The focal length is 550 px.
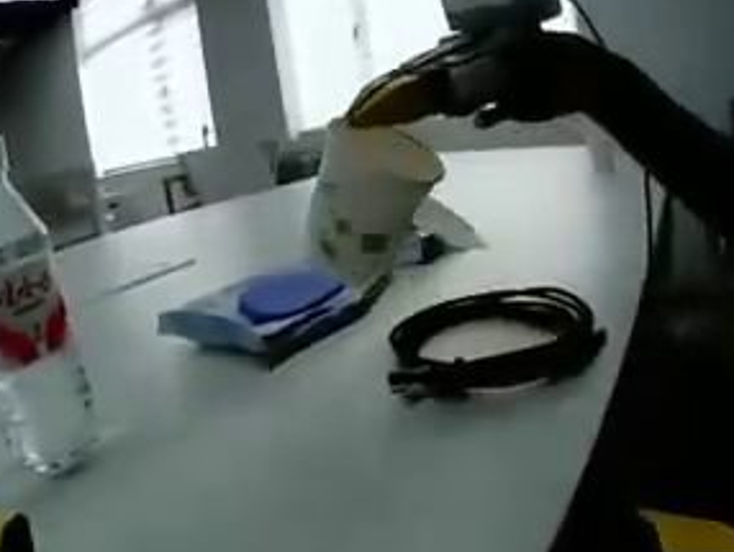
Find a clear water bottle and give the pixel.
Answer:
[19,311]

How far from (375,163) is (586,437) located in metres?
0.177

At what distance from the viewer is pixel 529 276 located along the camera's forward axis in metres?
0.470

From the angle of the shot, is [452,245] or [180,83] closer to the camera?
[452,245]

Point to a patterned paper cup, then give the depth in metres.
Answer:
[370, 198], 0.294 metres

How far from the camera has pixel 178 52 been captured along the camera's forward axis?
11.752 feet

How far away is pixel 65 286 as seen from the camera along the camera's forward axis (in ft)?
2.372

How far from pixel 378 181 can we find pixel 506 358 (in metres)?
0.118

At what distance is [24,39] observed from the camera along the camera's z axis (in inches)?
179.58

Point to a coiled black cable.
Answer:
[496, 340]

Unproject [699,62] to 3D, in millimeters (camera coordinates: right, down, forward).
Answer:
(1457, -918, 1919)

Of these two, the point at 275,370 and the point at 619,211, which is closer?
the point at 275,370

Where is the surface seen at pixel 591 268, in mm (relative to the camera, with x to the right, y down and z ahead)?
(205, -7, 468)

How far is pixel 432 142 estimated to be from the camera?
2.784 meters

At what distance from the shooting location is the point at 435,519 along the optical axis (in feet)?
0.642

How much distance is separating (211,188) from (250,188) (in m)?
0.208

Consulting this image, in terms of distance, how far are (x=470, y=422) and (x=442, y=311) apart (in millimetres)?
140

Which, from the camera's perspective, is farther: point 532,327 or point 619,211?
point 619,211

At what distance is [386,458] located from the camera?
0.241 metres

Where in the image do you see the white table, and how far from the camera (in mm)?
[250,545], 191 mm

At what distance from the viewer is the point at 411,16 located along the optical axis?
2.642 meters
